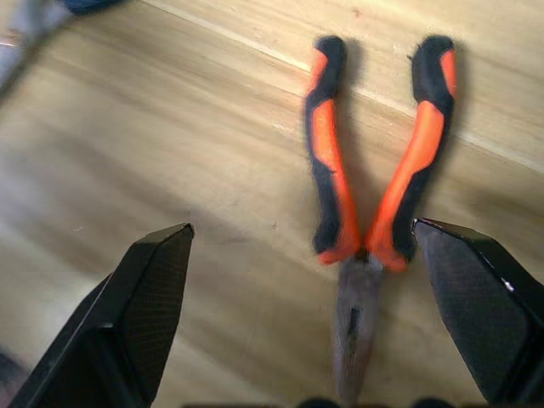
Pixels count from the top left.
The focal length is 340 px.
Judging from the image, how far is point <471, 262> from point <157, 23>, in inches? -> Around 7 in
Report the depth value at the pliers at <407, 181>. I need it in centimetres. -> Around 13 cm
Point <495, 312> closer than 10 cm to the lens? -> Yes
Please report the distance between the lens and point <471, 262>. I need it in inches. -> Around 3 in
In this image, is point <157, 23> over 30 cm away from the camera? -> No
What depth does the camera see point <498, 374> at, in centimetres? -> Around 7 cm
